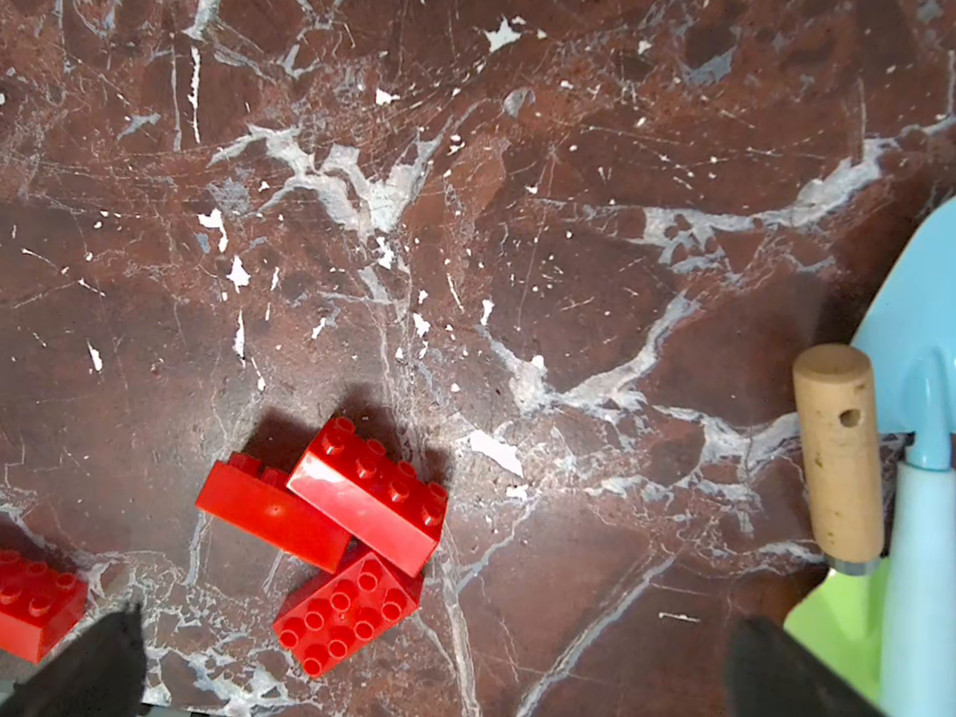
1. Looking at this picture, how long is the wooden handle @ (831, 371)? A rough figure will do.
8 centimetres
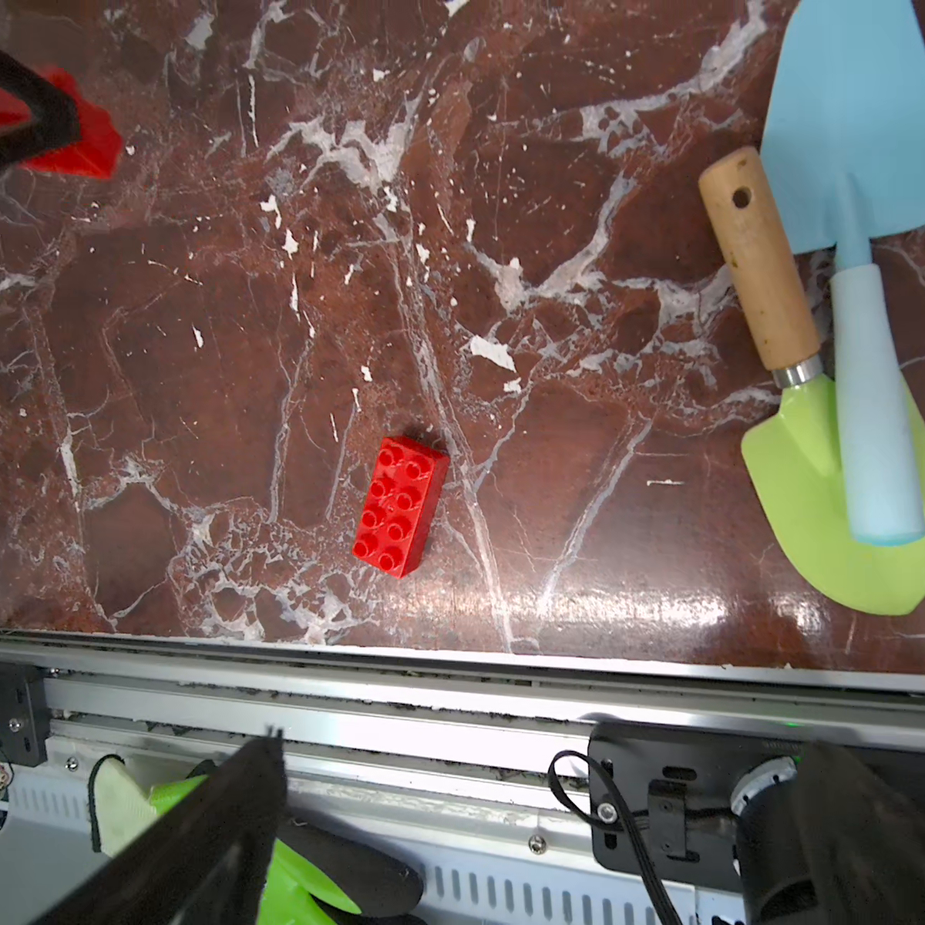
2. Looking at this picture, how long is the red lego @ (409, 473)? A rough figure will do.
6 centimetres
